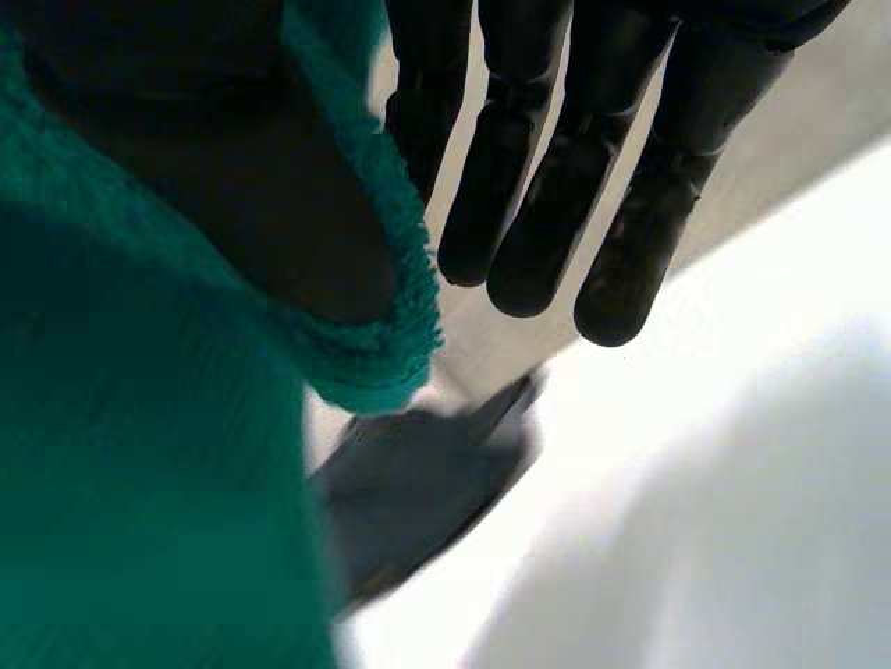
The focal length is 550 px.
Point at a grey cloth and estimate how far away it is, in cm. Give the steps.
Position in the image: (409, 480)
Endpoints: (328, 519), (527, 466)
Apparent size = sqrt((527 - 328)**2 + (519 - 466)**2) = 206 px
Physical size ~ 15.9 cm
Depth = focal length * physical size / apparent size = 550 * 15.9 / 206 = 42.5 cm
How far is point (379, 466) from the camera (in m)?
0.40
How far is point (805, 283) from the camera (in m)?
0.33
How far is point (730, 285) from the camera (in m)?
0.43
